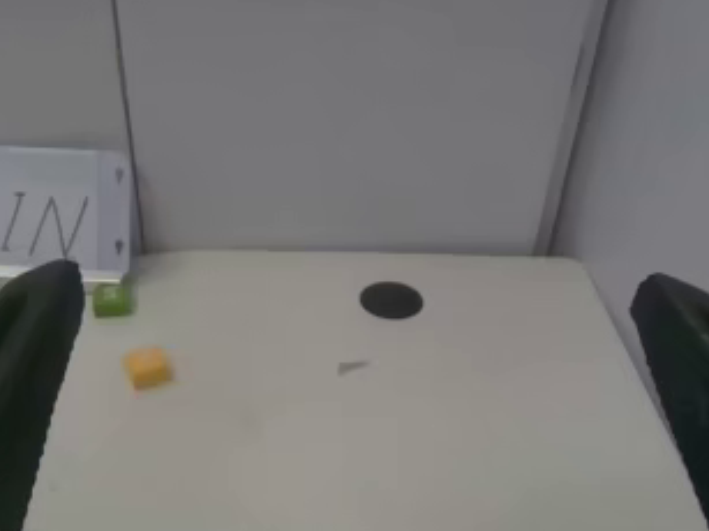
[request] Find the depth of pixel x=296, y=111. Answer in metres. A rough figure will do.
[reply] 0.69 m
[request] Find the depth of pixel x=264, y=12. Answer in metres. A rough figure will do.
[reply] 0.64 m
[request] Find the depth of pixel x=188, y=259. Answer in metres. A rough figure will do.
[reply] 0.74 m
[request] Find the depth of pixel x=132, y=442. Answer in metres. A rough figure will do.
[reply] 0.54 m
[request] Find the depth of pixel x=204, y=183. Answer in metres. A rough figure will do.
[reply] 0.72 m
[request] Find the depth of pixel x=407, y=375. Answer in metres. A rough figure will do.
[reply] 0.62 m
